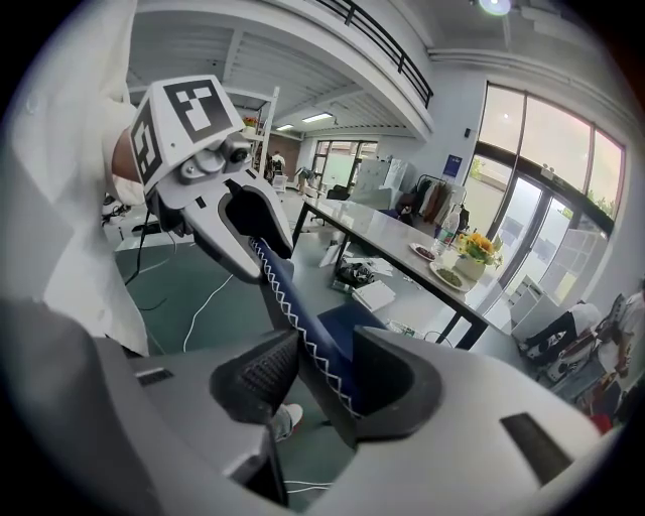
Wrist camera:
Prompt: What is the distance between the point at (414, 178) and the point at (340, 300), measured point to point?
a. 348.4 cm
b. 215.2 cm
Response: a

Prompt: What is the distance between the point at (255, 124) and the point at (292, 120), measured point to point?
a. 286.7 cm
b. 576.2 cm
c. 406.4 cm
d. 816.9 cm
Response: c

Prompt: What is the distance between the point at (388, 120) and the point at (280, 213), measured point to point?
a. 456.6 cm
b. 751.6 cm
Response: a

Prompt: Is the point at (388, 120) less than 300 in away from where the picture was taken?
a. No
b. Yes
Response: b

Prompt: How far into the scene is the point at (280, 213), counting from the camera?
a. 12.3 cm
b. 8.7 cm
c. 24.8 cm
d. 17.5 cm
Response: d

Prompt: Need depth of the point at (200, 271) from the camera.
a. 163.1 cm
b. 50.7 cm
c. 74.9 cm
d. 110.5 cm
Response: d

